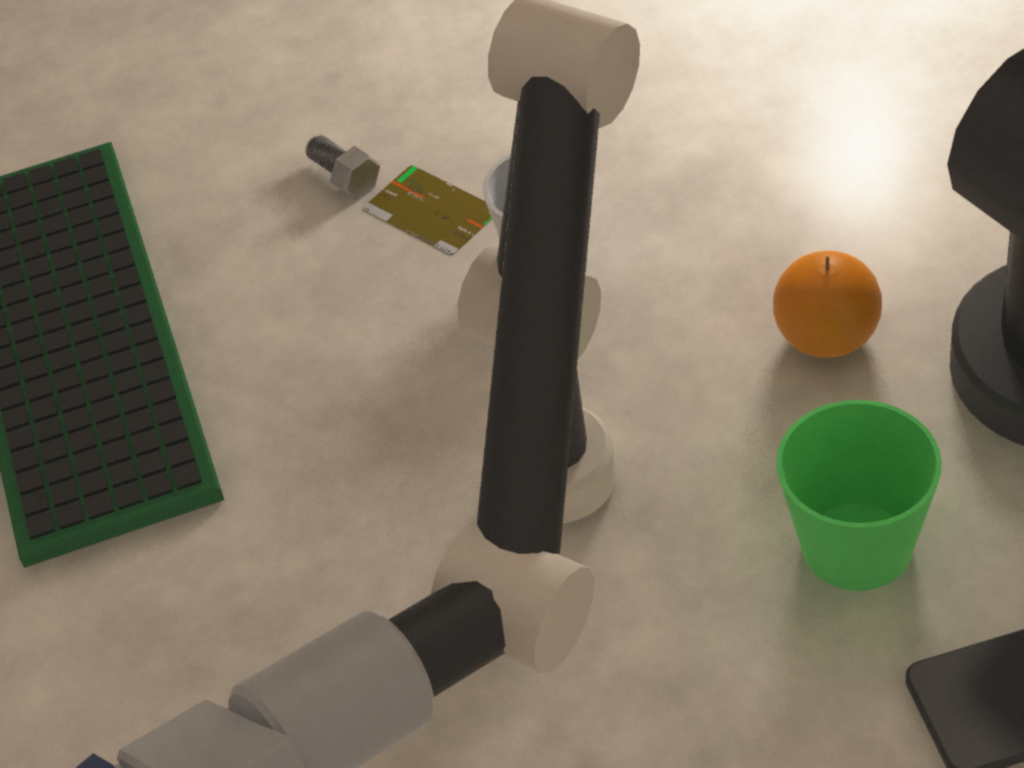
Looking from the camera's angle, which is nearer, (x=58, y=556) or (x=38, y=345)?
(x=58, y=556)

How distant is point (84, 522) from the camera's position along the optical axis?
124.9cm

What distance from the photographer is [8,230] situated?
4.694 feet

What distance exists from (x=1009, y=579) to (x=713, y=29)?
535mm

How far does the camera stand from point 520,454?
3.229ft

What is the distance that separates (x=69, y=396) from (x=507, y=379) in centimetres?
43.0

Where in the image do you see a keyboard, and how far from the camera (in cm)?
[88, 366], 133.3 cm

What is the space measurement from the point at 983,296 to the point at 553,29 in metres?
0.373

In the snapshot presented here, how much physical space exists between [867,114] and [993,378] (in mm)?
290

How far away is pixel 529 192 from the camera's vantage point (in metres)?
1.023

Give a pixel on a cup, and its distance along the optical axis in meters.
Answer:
(858,485), 1.192 meters

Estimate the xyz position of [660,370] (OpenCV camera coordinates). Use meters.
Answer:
(0.096, -0.009, 1.294)

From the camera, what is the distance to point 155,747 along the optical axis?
91.1 cm

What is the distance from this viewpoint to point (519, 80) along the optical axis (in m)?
1.049

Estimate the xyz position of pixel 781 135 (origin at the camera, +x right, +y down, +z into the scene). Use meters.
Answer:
(0.191, -0.176, 1.426)

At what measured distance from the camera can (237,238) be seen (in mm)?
1422

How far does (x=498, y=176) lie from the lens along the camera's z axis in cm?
132.6

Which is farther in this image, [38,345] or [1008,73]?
[38,345]

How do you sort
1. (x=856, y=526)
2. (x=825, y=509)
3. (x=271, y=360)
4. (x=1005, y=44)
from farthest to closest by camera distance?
(x=1005, y=44) → (x=271, y=360) → (x=825, y=509) → (x=856, y=526)
